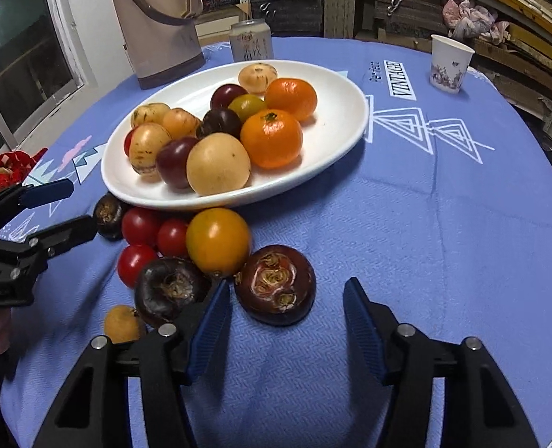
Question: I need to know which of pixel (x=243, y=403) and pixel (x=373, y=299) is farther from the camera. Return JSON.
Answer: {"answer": "pixel (x=373, y=299)"}

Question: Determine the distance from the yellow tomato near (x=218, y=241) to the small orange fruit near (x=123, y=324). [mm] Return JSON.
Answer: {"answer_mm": 74}

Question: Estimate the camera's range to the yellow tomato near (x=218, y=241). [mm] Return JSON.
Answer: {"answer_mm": 120}

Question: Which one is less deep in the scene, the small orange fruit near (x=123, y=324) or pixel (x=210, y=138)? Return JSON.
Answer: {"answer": "small orange fruit near (x=123, y=324)"}

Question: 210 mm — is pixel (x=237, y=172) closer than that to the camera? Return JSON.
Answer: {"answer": true}

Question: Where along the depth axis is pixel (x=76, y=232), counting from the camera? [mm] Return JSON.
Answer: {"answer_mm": 117}

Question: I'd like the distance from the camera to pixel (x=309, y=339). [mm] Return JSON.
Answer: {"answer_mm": 114}

